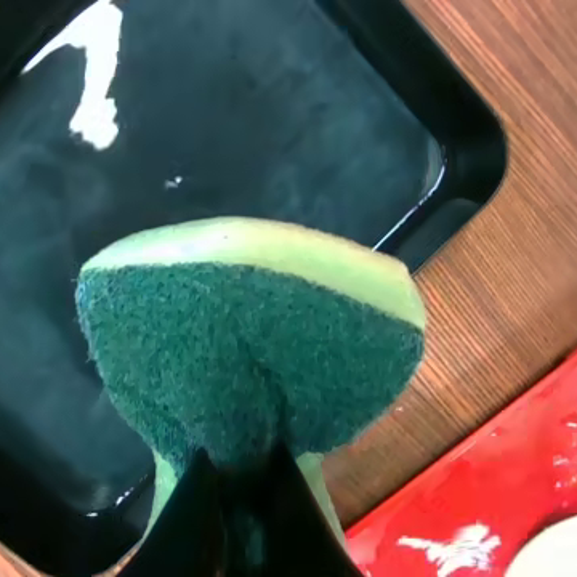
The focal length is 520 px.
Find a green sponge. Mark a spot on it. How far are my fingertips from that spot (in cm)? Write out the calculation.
Where the fingertips would meet: pixel (241, 474), depth ≈ 9.5 cm
Green sponge: pixel (254, 321), depth ≈ 8.4 cm
Ahead = object depth − fingertip depth = 8.4 − 9.5 = -1.1 cm
Right of the fingertips ≈ 0.2 cm
Down from the fingertips ≈ -2.9 cm
Total distance = √(ahead² + right² + down²) = √((-1.1)² + 0.2² + (-2.9)²) = 3.1 cm
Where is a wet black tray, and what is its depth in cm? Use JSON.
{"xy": [303, 117], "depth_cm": 23.8}
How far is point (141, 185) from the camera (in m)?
0.24
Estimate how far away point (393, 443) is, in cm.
27.3
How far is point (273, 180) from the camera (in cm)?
24.1
